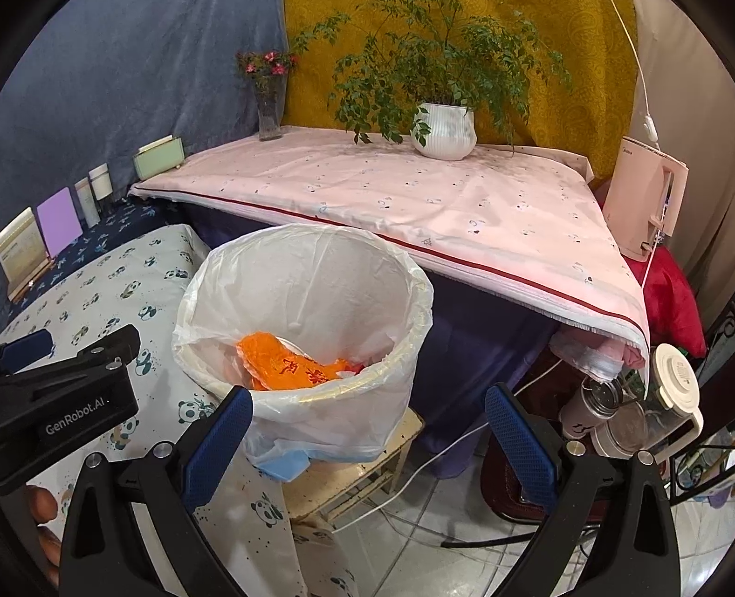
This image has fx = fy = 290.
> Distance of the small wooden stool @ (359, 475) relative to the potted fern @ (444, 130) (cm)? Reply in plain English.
The distance of the potted fern @ (444, 130) from the small wooden stool @ (359, 475) is about 68.4 centimeters.
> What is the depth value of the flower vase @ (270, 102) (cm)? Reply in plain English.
From the viewpoint of this photo, the flower vase @ (270, 102) is 92.1 centimeters away.
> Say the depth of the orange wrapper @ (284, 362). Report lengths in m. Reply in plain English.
Seen from the camera, the orange wrapper @ (284, 362) lies at a depth of 0.332 meters.
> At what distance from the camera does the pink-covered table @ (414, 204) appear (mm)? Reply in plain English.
The camera sees the pink-covered table @ (414, 204) at a depth of 369 millimeters.
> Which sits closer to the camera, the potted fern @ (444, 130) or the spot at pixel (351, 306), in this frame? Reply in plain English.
Of the spot at pixel (351, 306) and the potted fern @ (444, 130), the one nearer the lens is the spot at pixel (351, 306).
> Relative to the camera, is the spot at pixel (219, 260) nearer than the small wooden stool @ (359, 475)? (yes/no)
yes
